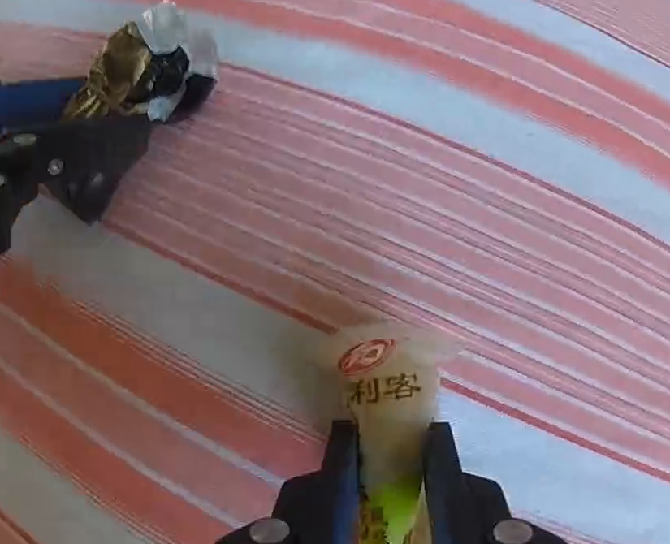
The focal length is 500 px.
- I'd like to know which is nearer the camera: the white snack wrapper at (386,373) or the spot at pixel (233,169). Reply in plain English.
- The white snack wrapper at (386,373), by the look of it.
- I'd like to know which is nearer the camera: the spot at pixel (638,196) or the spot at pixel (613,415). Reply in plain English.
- The spot at pixel (613,415), by the look of it.
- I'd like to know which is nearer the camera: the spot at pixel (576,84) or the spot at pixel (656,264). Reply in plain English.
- The spot at pixel (656,264), by the look of it.
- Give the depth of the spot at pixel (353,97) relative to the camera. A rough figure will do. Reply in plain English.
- The spot at pixel (353,97) sits about 18 centimeters away.
